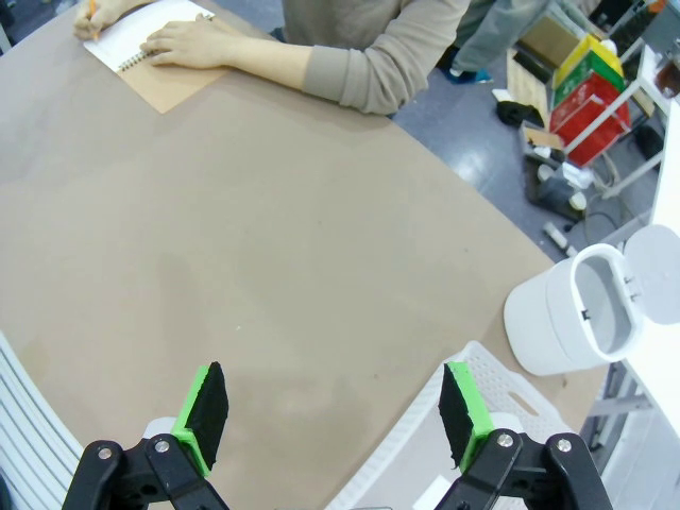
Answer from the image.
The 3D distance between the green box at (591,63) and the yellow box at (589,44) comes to 264 millimetres.
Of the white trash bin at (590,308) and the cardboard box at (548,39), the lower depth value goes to the white trash bin.
